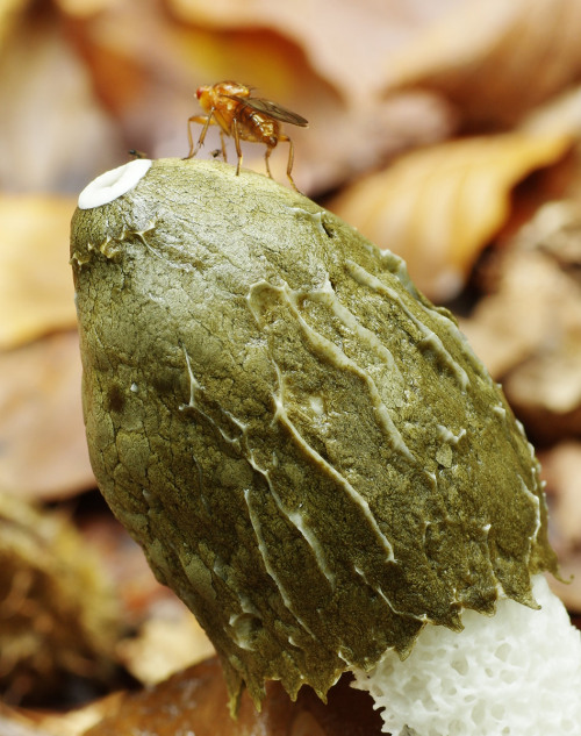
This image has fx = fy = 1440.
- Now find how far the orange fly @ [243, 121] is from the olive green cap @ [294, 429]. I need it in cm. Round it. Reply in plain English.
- Straight line: 3 cm.
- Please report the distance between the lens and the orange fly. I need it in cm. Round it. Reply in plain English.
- 11 cm.
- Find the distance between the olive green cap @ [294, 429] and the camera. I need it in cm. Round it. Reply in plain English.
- Close to 10 cm.
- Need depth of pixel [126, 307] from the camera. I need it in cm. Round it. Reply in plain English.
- I'd estimate 10 cm.
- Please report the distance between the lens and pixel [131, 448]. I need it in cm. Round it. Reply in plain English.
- The depth is 10 cm.
